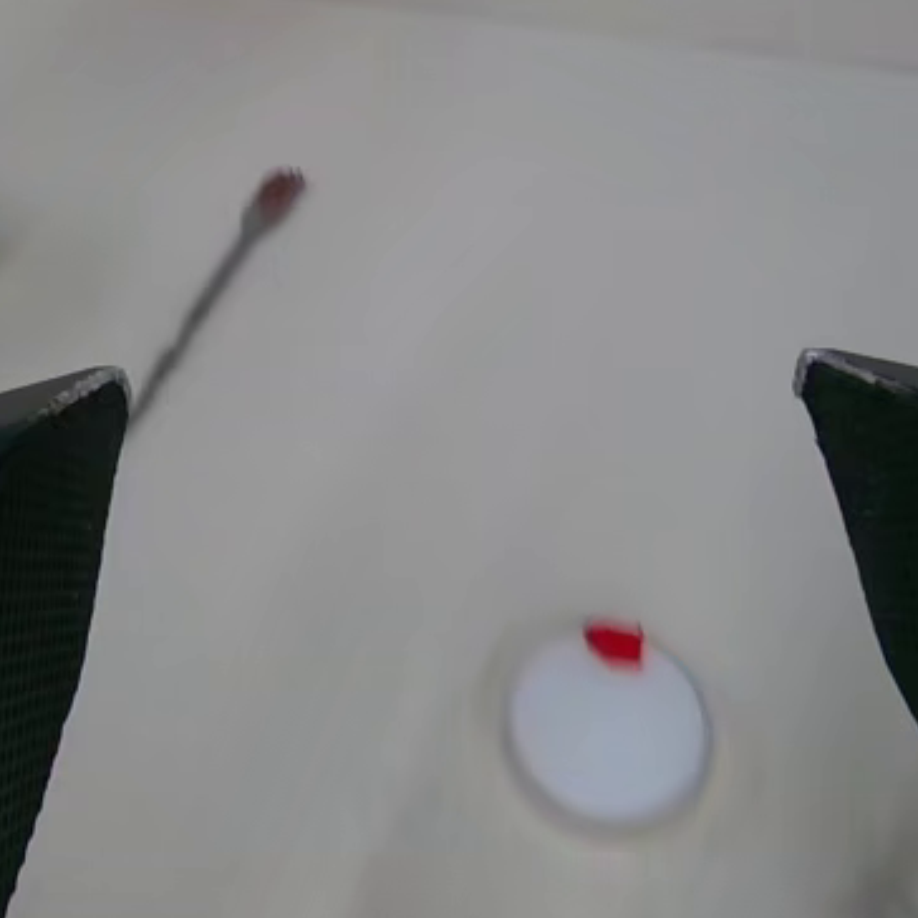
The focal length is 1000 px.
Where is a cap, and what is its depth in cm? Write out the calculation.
Location: (609, 730)
Edges: (534, 654), (684, 804)
Size in pixels = √((684 − 534)² + (804 − 654)²) = 212 px
True size ≈ 3.8 cm
Distance from the camera = focal length × true size / size in pixels = 1000 × 3.8 / 212 = 17.9 cm
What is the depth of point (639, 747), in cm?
17.7
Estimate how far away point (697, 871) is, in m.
0.169
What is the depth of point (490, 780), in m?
0.186
